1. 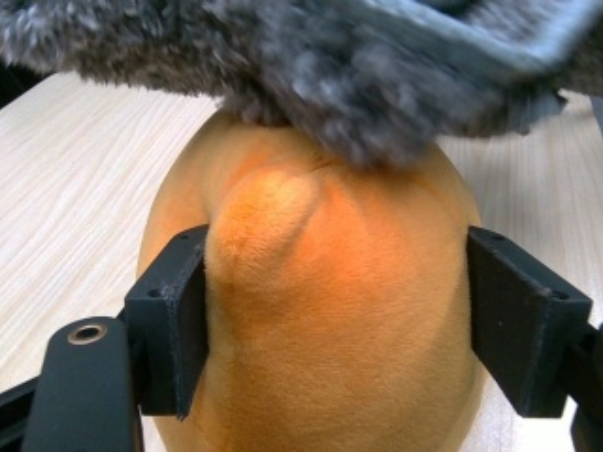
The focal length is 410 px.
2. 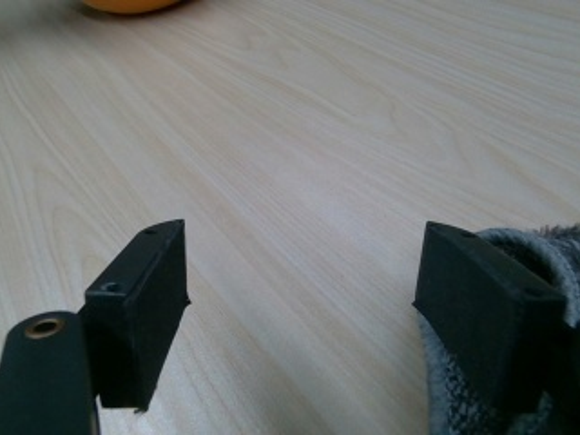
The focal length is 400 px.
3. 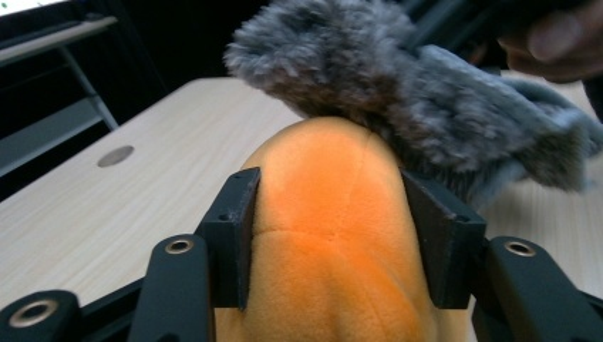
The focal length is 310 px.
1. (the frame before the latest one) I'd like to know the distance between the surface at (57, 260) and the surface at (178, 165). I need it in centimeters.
It comes to 7.7 cm.
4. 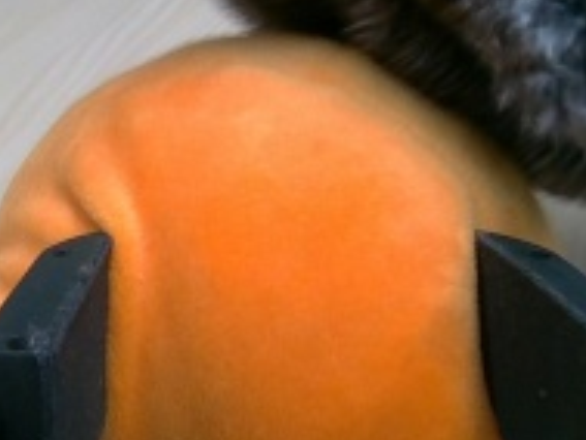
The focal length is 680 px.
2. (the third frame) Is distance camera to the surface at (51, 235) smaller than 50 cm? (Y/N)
Y
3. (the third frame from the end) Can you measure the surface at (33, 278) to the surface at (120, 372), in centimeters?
Just about 13.5 cm.
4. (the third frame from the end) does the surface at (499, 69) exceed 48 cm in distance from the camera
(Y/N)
N
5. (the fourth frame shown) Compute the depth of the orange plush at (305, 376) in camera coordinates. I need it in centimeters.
8.5 cm, roughly.
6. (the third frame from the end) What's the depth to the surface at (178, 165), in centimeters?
Close to 21.4 cm.
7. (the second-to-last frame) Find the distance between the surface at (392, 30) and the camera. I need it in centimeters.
Somewhere near 9.9 cm.
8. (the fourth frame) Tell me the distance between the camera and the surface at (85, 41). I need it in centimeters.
About 40.2 cm.
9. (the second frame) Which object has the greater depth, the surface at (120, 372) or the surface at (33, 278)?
The surface at (33, 278) is the farther one.
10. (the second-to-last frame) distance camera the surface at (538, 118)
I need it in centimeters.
That's 9.6 cm.
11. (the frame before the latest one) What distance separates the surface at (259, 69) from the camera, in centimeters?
The camera is 10.3 cm from the surface at (259, 69).
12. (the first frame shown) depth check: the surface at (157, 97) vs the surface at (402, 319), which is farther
The surface at (157, 97) is deeper.
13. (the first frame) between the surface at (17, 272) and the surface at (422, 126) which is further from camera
The farther one is the surface at (17, 272).
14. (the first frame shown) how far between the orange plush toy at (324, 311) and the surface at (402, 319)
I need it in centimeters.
Somewhere around 1.6 cm.
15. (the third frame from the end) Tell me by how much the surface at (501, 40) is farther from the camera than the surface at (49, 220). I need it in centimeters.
It's 7.4 cm farther away.
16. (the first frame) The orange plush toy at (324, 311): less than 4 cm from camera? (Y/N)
N
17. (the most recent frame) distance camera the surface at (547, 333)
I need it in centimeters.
8.0 cm.
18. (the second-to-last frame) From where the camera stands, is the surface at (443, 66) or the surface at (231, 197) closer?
The surface at (231, 197), I think.
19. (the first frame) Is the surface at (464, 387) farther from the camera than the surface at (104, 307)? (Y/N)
N
